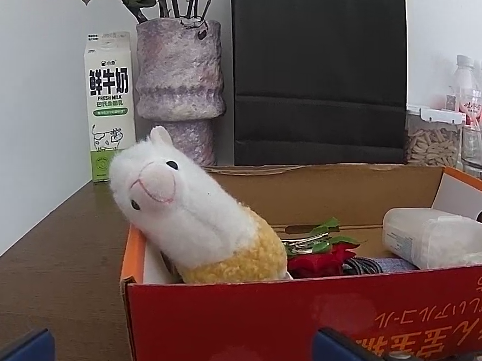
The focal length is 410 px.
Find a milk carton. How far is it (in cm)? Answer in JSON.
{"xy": [107, 63], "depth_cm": 56.4}
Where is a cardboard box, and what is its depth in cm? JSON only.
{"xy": [197, 339], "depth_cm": 18.1}
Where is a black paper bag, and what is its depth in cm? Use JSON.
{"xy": [317, 38], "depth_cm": 50.2}
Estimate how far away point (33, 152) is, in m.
0.73
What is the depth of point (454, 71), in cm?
56.5
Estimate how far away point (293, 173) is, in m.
0.38
